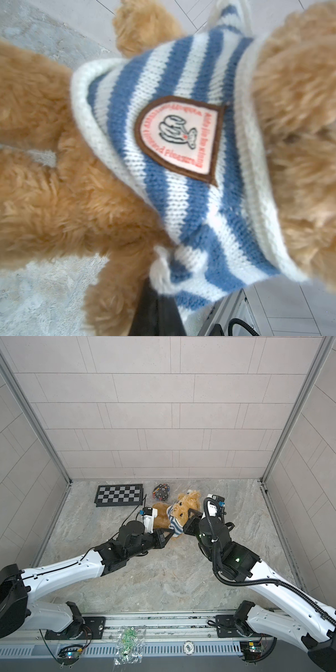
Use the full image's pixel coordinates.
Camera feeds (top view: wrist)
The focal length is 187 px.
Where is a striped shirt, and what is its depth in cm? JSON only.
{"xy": [188, 209], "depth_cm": 7.1}
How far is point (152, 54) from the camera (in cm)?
8.6
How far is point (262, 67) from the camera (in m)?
0.066
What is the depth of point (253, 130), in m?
0.066
